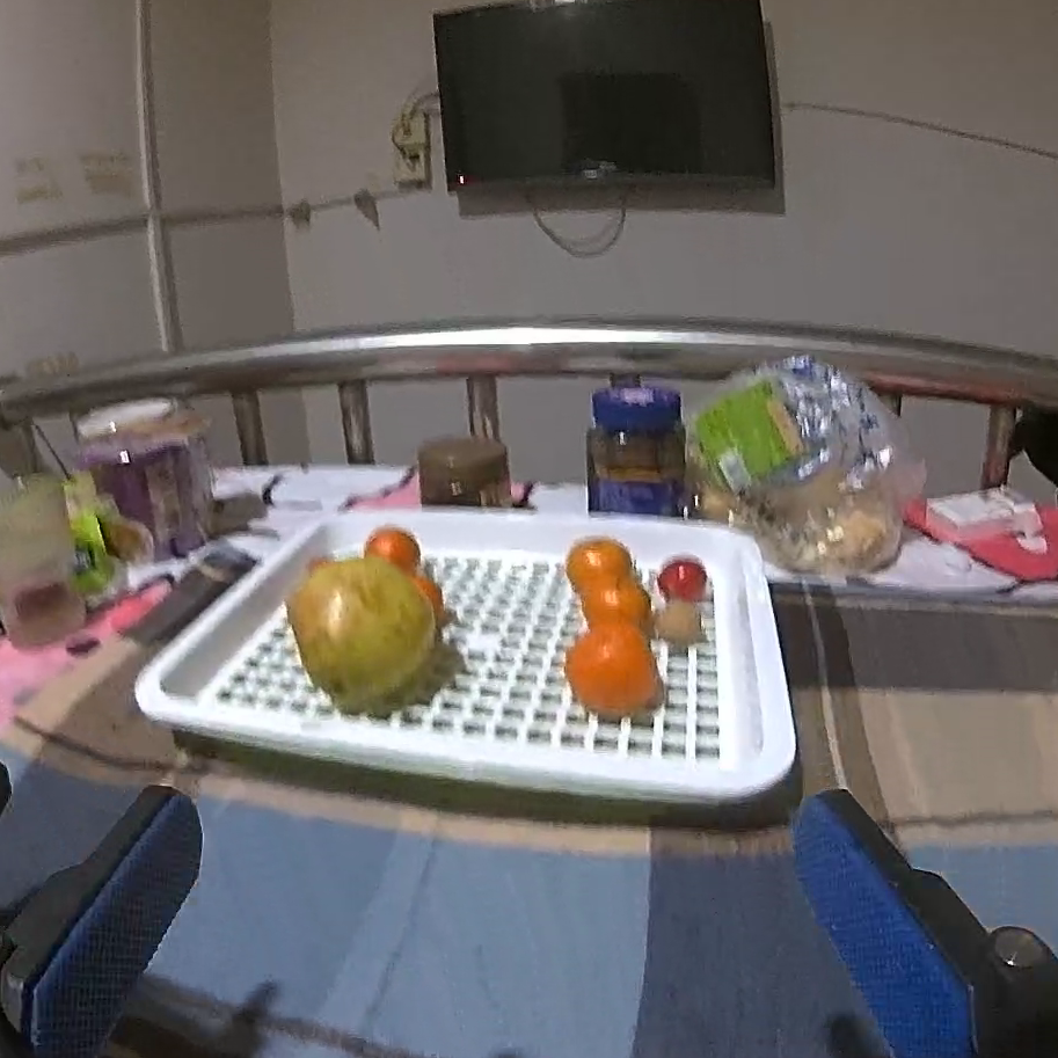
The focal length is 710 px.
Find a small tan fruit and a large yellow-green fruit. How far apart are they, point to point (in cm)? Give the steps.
Small tan fruit: at (680, 618), depth: about 38.0 cm
Large yellow-green fruit: at (362, 627), depth: about 32.5 cm
Difference across the image: about 16.3 cm
Depth difference = 38.0 - 32.5 = 5.5 cm
Straight-line distance = sqrt(difference across the image^2 + depth difference^2) = sqrt(16.3^2 + 5.5^2) = 17.2 cm
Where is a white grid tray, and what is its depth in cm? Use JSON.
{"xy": [752, 741], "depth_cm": 29.5}
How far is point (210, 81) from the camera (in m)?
1.268
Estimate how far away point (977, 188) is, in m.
1.198
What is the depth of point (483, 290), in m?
1.663
